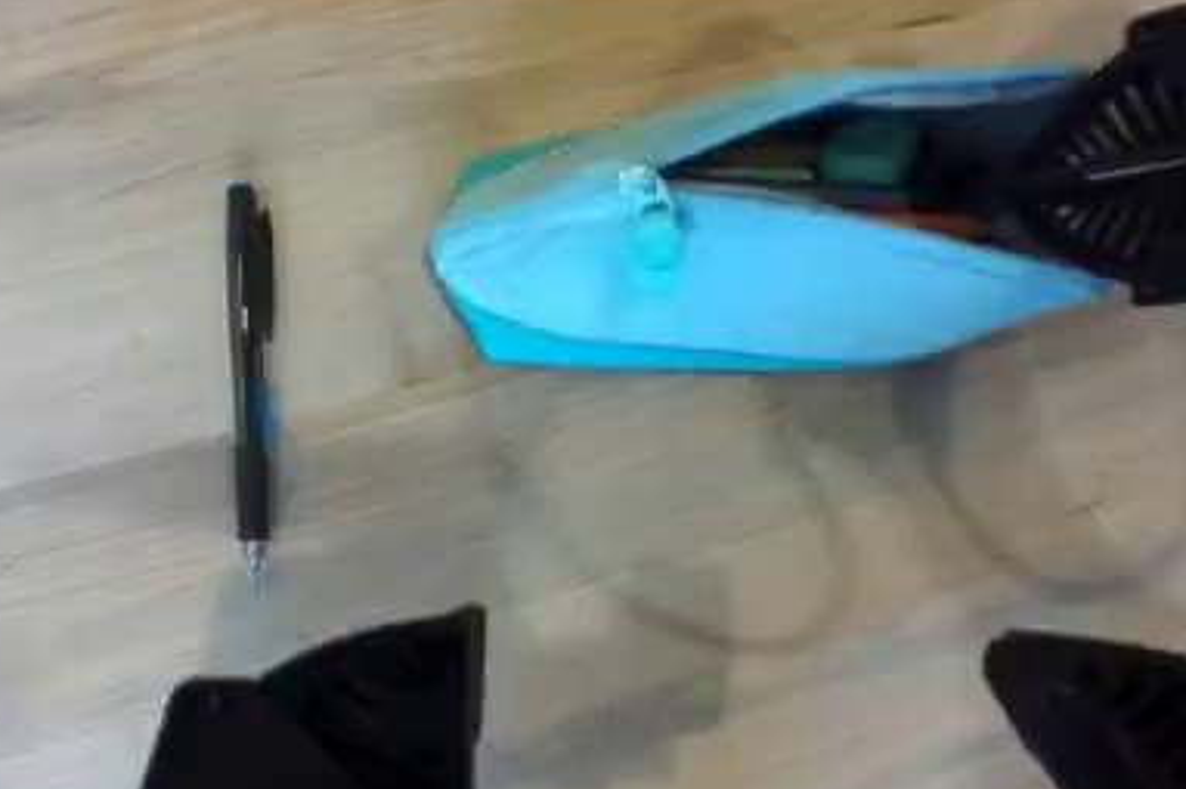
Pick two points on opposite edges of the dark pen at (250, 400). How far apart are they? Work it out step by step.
Physical size: about 14.0 cm
Edges: (250, 184), (250, 573)
Apparent size = 573 - 184 = 389 px
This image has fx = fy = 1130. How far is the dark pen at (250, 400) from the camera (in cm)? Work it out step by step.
Distance from the camera = focal length * physical size / apparent size = 1130 * 14.0 / 389 = 40.7 cm
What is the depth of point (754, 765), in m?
0.45
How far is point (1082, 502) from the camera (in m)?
0.48
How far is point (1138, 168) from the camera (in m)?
0.34
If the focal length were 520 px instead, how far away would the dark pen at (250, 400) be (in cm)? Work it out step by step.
Distance from the camera = focal length * physical size / apparent size = 520 * 14.0 / 389 = 18.7 cm
